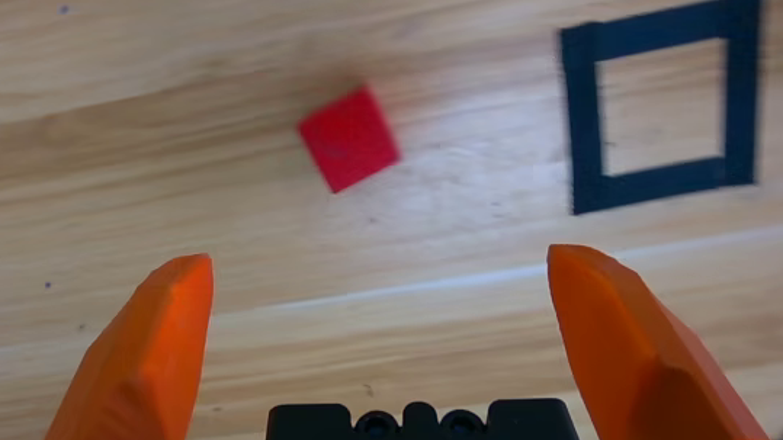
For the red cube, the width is 4 cm.
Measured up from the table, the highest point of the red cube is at 4 cm.
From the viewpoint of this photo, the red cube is 28 cm away.
